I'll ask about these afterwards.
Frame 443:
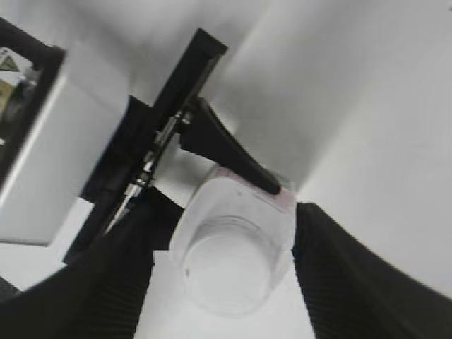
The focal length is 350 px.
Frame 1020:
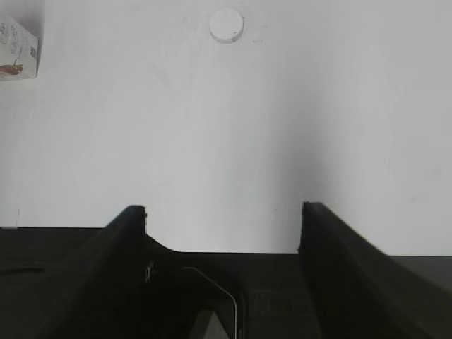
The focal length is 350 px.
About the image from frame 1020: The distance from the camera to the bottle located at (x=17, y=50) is 375 millimetres.
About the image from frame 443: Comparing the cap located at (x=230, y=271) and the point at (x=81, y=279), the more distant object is the cap located at (x=230, y=271).
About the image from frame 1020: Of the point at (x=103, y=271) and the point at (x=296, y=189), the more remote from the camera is the point at (x=296, y=189).
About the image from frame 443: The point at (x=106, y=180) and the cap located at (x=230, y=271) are 73 millimetres apart.
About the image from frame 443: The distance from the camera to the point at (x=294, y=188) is 259 millimetres.
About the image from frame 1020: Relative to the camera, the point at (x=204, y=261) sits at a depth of 405 millimetres.
